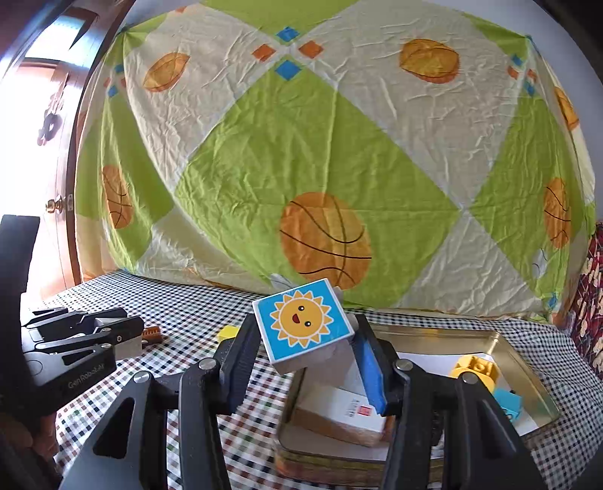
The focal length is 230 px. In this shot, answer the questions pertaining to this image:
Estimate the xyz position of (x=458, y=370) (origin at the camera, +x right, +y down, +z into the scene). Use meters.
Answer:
(0.176, 0.126, 0.199)

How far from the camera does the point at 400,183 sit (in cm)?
33.2

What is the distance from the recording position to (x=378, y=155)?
32.7cm

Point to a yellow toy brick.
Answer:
(475, 368)

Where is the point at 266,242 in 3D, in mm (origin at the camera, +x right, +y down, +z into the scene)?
(-63, -29, 387)

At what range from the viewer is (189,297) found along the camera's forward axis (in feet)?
1.38

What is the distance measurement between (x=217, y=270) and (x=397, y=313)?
364mm

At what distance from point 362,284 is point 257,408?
0.26m

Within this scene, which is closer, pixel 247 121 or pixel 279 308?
pixel 279 308

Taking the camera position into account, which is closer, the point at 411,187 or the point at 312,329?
the point at 312,329

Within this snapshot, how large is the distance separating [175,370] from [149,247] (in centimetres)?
33.5

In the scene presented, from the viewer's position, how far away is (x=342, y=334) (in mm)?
93

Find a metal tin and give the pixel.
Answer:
[521, 365]

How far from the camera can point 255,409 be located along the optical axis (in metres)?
0.20

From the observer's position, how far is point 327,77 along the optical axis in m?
0.30

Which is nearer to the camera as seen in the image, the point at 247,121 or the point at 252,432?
the point at 252,432

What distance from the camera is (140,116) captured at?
13.93 inches

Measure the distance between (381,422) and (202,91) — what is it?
0.56 metres

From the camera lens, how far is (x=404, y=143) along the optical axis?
315mm
